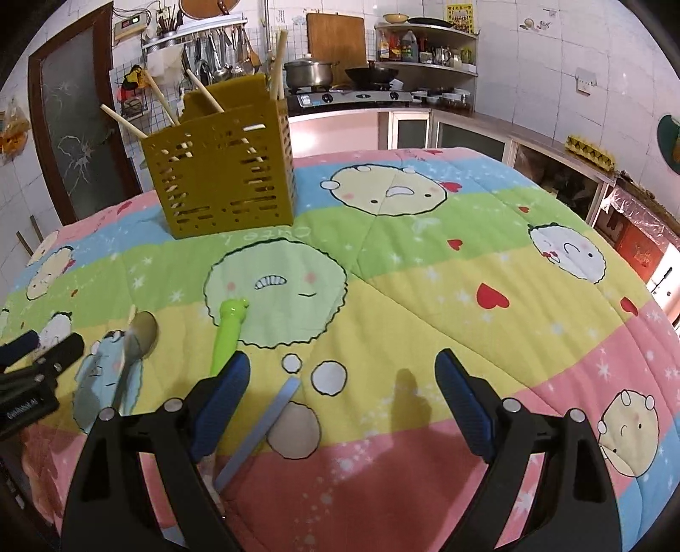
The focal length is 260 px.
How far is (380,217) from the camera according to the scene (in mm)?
259

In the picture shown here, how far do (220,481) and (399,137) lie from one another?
5.139 feet

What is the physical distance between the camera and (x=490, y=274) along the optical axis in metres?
0.187

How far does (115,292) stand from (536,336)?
37.8cm

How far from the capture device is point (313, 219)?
0.874 ft

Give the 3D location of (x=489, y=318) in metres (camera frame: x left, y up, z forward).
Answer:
(-0.103, -0.027, 0.159)

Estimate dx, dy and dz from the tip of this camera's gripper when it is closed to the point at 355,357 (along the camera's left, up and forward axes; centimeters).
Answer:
(-0.7, -1.0, 2.2)

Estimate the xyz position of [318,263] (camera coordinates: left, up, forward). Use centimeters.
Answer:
(1.9, 1.3, 21.5)

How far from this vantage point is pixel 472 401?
0.076 metres

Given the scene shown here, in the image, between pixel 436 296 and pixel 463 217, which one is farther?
pixel 463 217

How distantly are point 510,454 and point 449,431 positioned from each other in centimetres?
7.3

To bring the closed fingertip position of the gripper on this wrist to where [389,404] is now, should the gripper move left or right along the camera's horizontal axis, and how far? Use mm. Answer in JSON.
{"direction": "right", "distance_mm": 25}

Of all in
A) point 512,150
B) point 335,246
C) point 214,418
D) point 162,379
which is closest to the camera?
point 214,418

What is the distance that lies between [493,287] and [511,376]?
7.4cm

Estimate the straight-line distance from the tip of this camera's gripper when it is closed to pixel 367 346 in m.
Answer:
0.031

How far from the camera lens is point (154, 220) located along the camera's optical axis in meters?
0.299

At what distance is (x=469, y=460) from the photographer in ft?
0.319

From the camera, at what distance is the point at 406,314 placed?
17.1 cm

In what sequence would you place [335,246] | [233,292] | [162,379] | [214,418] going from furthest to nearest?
[335,246] > [233,292] > [162,379] > [214,418]

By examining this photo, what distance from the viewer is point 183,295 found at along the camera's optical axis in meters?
0.193

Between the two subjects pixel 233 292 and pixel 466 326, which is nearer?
pixel 466 326

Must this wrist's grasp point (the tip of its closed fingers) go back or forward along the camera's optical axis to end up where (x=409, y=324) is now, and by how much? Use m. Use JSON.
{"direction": "forward", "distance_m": 0.036}

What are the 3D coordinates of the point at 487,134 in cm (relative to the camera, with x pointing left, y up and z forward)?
(-75.4, 74.2, 104.4)

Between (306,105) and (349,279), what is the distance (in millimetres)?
1128

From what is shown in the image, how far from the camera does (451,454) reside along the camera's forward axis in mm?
102

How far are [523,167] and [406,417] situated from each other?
4.654 ft

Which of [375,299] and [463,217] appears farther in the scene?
[463,217]
